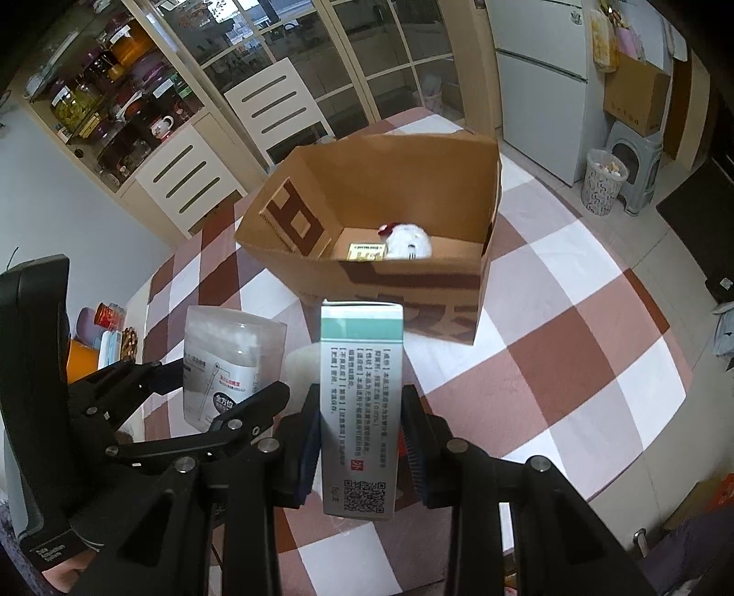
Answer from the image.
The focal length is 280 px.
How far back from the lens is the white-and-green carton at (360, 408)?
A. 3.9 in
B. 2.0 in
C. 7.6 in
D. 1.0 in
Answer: A
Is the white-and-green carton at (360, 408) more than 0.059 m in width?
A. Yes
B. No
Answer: B
